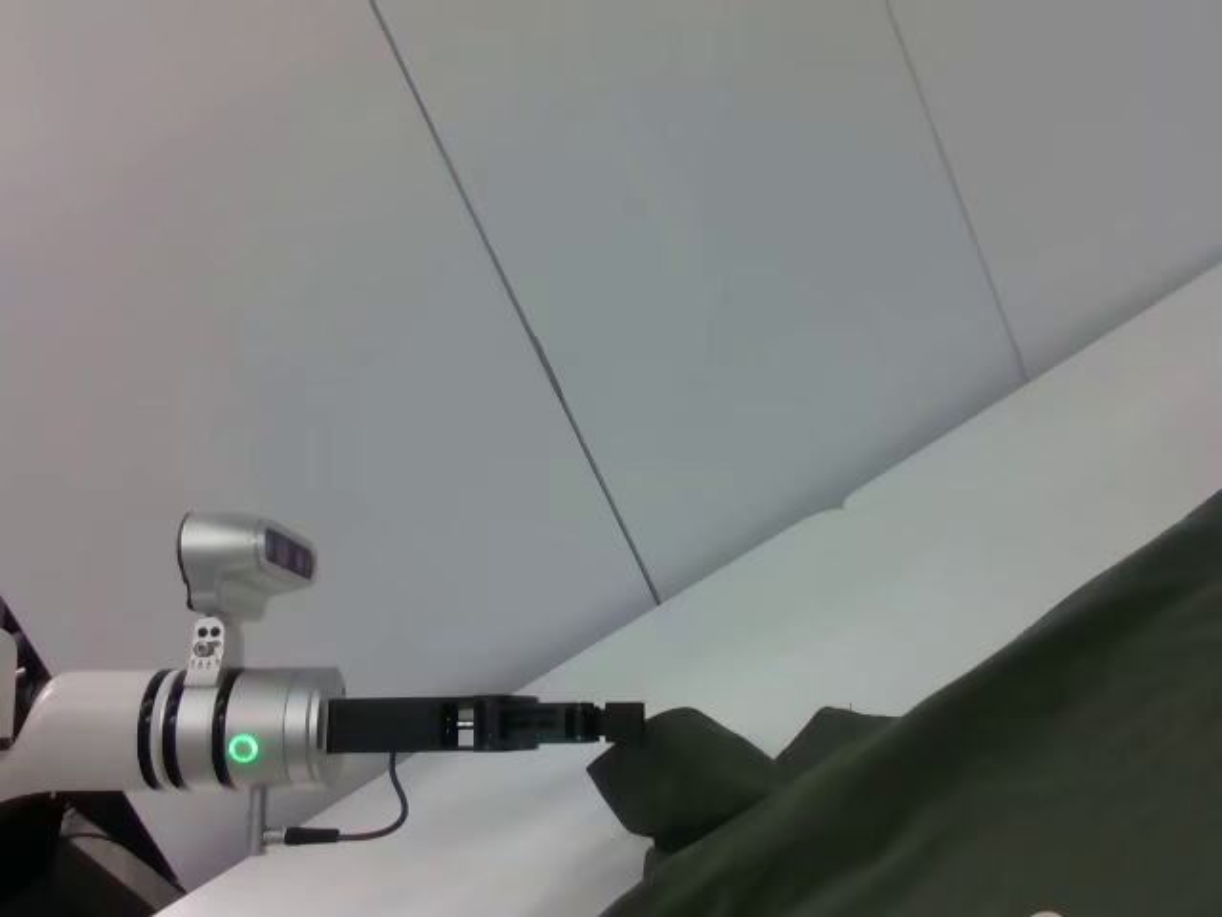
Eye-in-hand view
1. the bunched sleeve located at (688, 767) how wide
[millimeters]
76 mm
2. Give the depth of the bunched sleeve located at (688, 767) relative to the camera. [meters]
0.567 m
